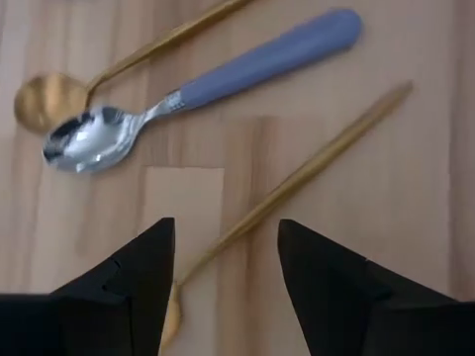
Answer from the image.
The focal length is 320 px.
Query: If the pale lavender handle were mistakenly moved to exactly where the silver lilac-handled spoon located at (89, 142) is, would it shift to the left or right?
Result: left
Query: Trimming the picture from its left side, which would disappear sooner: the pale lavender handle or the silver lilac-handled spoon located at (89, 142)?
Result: the silver lilac-handled spoon
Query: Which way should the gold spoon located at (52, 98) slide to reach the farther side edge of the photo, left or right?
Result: right
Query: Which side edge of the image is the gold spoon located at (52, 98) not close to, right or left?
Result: right
